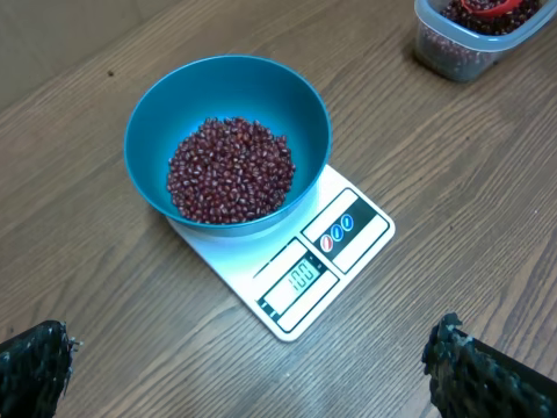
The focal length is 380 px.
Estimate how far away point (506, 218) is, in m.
0.36
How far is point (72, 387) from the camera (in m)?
0.32
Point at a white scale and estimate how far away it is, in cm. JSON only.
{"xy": [287, 266], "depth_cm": 33.6}
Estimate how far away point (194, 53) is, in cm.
48.5
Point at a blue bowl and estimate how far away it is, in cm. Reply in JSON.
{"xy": [226, 86], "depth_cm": 36.0}
